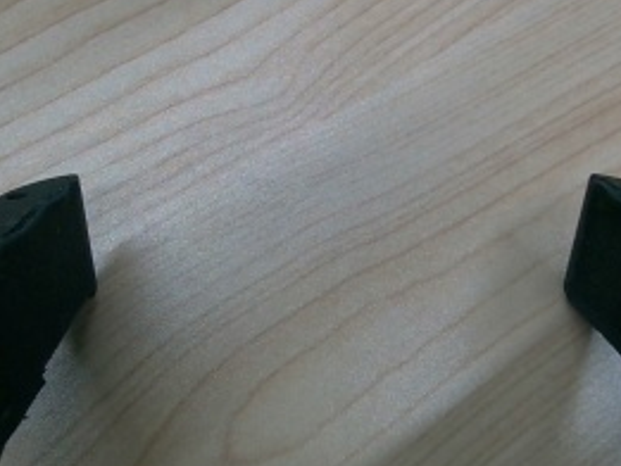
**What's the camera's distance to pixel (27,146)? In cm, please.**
10.8cm

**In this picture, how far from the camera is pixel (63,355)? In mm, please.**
94mm

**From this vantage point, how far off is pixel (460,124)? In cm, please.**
11.4cm

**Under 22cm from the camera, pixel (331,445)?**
yes

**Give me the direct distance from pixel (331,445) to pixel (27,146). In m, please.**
0.087m

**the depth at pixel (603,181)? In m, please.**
0.082m

